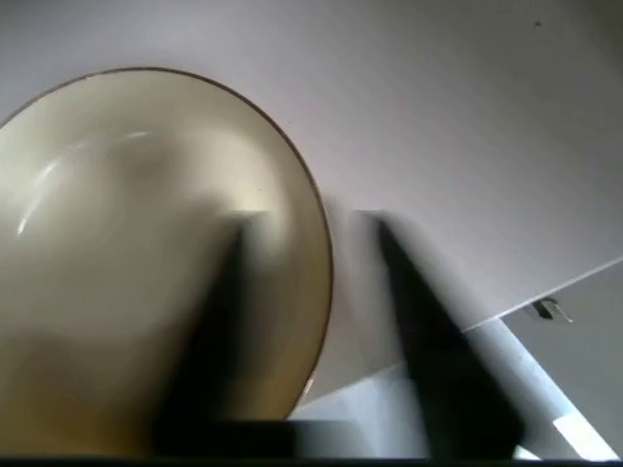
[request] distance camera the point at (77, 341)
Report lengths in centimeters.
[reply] The camera is 16.8 cm from the point at (77, 341).
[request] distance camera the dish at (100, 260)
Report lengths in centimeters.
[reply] The camera is 17.6 cm from the dish at (100, 260).
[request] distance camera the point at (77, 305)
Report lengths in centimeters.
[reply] The camera is 17.2 cm from the point at (77, 305).
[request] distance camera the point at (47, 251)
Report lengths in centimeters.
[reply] The camera is 17.2 cm from the point at (47, 251).
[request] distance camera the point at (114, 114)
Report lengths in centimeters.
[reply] The camera is 17.4 cm from the point at (114, 114).
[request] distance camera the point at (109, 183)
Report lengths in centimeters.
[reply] The camera is 17.7 cm from the point at (109, 183).
